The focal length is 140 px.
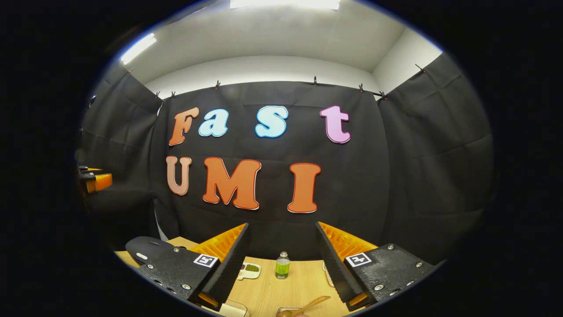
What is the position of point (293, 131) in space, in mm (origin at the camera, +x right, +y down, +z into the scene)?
(62, -196, 801)

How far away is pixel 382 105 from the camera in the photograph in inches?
32.54

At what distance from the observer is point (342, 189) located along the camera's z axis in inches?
28.59

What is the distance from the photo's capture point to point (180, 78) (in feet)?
5.055

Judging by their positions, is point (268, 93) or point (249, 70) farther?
point (249, 70)

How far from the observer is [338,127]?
0.799 metres

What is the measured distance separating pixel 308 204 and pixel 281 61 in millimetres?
2250

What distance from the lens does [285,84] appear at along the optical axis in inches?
34.84

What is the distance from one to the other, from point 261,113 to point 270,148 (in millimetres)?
265

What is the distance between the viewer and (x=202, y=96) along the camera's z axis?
87.9cm

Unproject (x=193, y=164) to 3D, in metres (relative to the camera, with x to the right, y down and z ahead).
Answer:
(-0.580, 0.028, 0.778)

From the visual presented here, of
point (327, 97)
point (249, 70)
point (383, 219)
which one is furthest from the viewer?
point (249, 70)

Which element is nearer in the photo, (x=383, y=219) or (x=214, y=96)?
(x=383, y=219)

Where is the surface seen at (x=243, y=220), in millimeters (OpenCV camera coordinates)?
(-232, 390, 728)

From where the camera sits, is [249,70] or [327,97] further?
[249,70]

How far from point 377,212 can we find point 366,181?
25.0 centimetres

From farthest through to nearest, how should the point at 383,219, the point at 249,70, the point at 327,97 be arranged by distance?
the point at 249,70, the point at 327,97, the point at 383,219

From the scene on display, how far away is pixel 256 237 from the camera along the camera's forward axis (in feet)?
2.307

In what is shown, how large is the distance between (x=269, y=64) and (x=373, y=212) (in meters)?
2.345

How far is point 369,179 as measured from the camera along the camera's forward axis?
2.378 ft

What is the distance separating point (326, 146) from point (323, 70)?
1761 mm

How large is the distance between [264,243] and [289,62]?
2.492m

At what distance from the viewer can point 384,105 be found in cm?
81.0
